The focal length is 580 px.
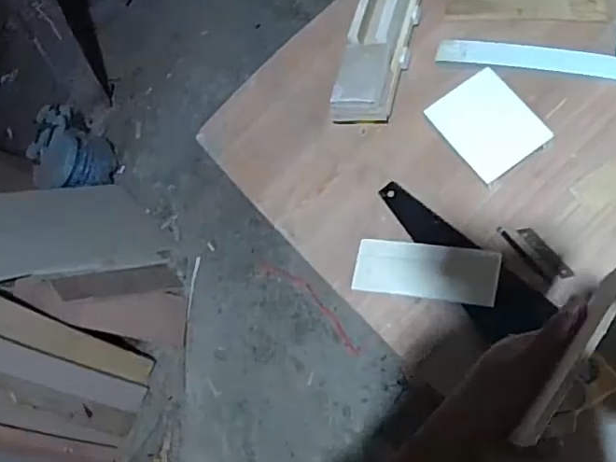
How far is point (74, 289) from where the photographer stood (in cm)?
167.5

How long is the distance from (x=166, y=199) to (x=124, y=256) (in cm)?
27.5

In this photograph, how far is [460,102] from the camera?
79.2cm

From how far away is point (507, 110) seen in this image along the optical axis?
0.760 m

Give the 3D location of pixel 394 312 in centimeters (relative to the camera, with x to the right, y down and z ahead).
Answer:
(11.5, 10.7, 75.0)

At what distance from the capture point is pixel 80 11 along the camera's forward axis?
253.1 cm

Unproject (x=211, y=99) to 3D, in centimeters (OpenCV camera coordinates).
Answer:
(-38.6, -48.1, 209.5)

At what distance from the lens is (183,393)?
1715 mm

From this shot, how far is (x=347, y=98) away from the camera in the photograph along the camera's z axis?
2.646 feet

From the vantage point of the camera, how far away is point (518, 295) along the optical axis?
0.695 m

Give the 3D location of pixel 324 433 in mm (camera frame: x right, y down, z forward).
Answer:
(27, 530, 1478)

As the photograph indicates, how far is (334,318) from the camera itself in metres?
1.600

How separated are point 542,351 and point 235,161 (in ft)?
2.296

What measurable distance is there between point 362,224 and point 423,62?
10.51 inches

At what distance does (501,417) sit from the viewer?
1.114 feet
